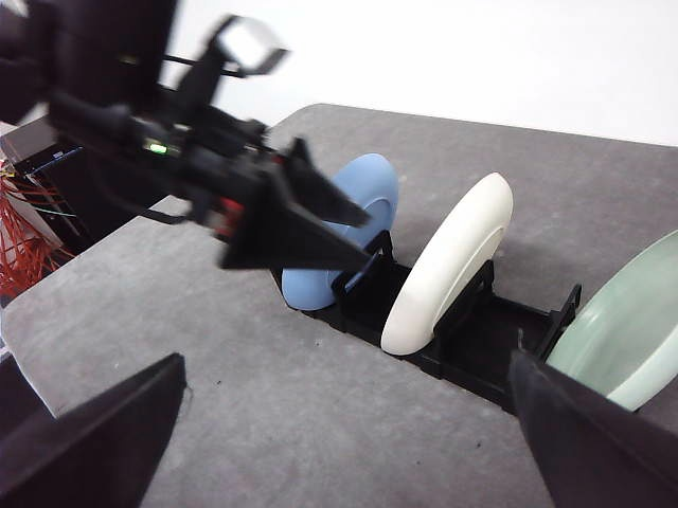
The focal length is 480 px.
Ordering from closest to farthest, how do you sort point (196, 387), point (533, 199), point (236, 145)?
1. point (236, 145)
2. point (196, 387)
3. point (533, 199)

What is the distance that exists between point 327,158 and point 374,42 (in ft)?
0.773

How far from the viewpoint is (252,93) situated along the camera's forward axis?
1296mm

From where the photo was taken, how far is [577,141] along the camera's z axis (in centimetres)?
73.9

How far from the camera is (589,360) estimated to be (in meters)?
0.436

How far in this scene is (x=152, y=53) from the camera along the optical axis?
271 millimetres

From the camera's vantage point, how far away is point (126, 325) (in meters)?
0.691

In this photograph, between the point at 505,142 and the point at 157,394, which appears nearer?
the point at 157,394

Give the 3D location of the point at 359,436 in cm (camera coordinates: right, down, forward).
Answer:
(1.1, 17.8, 46.5)

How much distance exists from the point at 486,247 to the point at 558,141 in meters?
0.416

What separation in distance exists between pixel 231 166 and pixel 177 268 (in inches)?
20.69

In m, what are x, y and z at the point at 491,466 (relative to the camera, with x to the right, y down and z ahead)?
(0.123, 0.184, 0.414)

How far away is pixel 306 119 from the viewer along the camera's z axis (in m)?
1.088

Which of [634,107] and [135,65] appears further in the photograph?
[634,107]

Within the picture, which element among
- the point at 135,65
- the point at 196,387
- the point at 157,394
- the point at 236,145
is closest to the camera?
the point at 157,394

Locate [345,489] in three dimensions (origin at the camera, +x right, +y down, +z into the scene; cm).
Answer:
(-0.2, 21.2, 43.0)

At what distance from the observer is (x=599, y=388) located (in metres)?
0.382

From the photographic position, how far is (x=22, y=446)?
0.079 metres

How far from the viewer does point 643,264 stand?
432mm

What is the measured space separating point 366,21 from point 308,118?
25.6cm

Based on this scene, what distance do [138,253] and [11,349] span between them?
23.1 cm

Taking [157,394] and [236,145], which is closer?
[157,394]

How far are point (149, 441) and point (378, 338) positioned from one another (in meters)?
0.438
